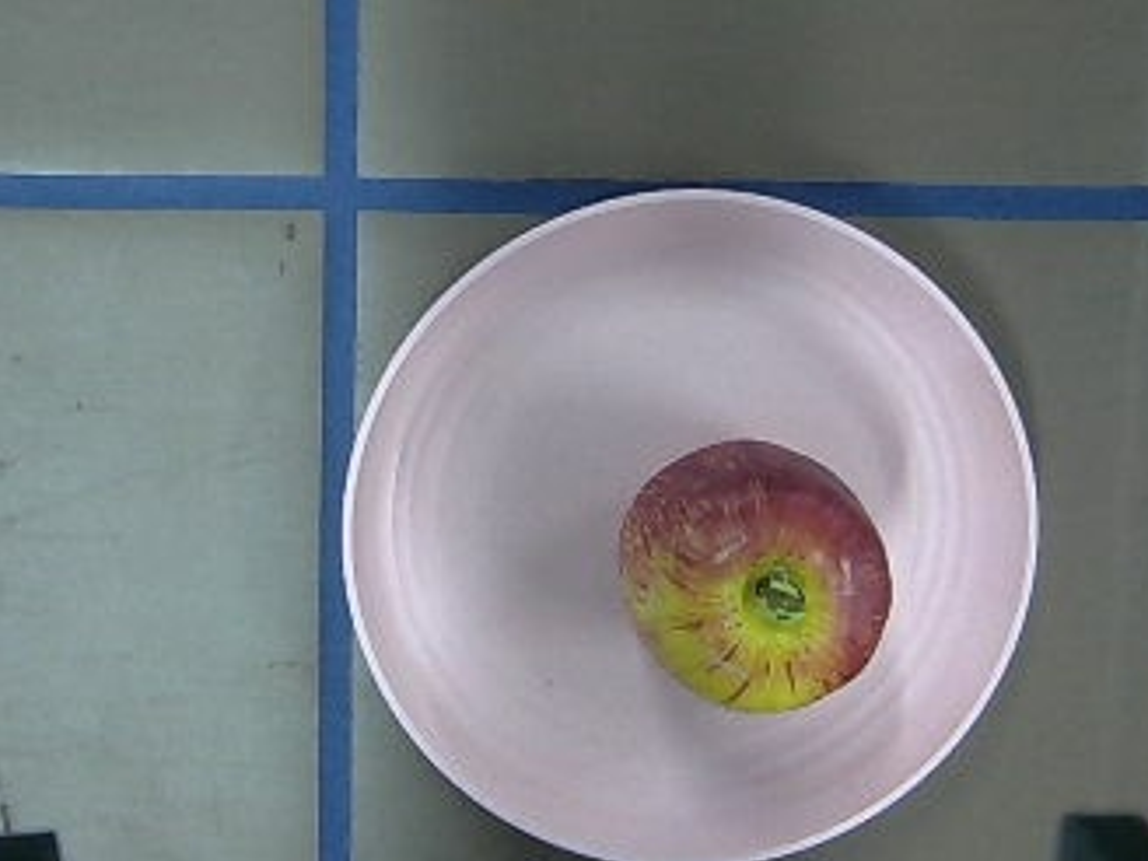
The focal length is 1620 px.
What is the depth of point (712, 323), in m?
0.480
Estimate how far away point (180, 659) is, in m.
0.496
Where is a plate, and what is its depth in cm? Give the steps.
Pixel: (484, 491)
Opposite edges: (344, 530), (1037, 530)
Span in the image = 1037 - 344 = 693 px
True span ≈ 19.9 cm
Depth = focal length * true span / span in the image = 1620 * 19.9 / 693 = 46.5 cm
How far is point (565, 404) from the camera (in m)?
0.482
